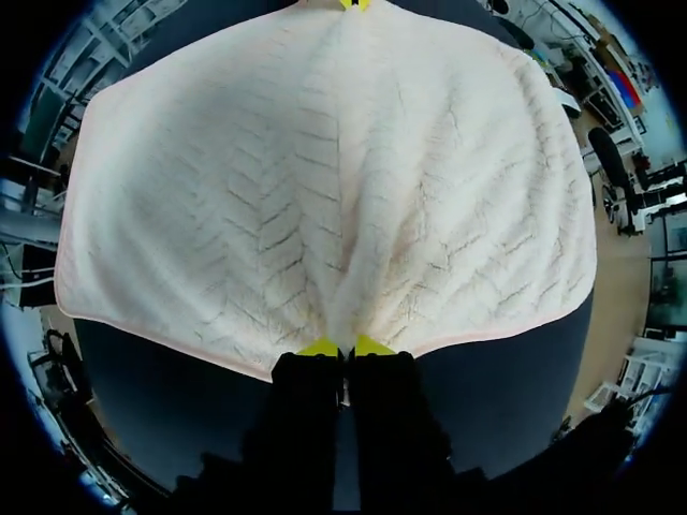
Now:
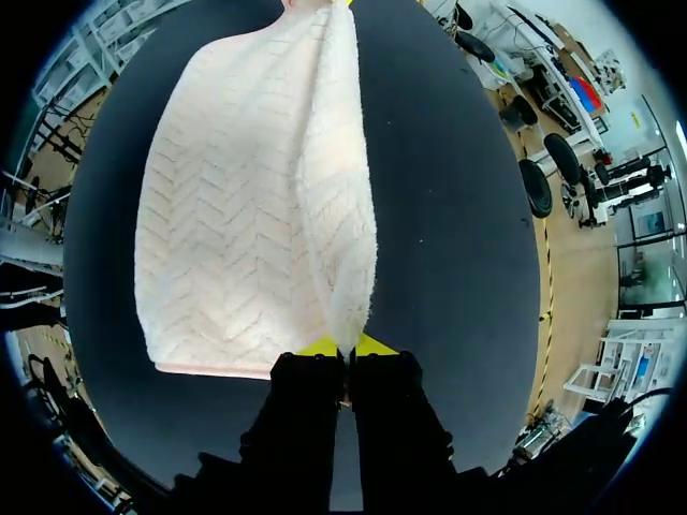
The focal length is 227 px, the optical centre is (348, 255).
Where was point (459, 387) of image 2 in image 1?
[484, 419]
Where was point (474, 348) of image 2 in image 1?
[510, 374]
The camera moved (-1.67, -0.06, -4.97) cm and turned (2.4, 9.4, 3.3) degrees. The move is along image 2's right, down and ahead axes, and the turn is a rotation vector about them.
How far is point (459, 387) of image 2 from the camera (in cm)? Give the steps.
In image 1: (484, 419)
Lens distortion: too large to triangulate
Estimated depth ≈ 19.5 cm
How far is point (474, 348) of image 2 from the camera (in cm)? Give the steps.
In image 1: (510, 374)
Lens distortion: too large to triangulate
Estimated depth ≈ 20.2 cm
